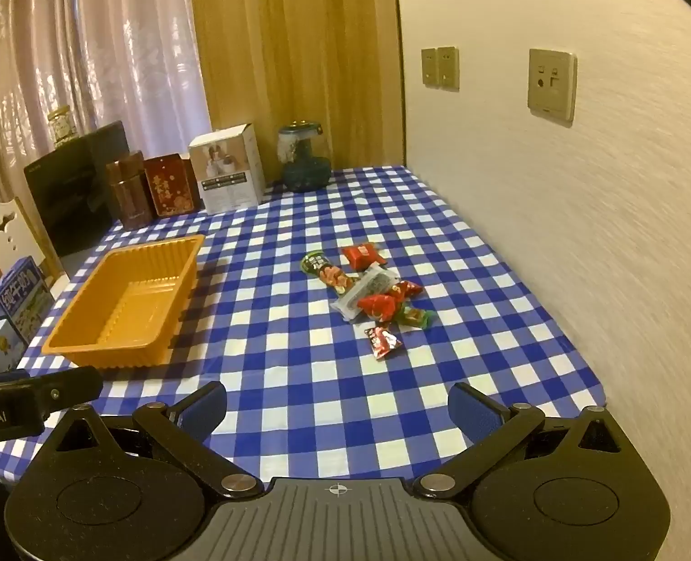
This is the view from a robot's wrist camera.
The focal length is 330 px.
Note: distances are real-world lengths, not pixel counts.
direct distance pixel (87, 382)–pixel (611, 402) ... 48cm
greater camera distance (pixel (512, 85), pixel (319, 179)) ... pixel (319, 179)
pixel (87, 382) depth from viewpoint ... 14cm
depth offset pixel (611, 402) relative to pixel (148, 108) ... -109cm
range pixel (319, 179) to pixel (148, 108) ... 128cm
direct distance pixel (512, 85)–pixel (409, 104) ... 47cm
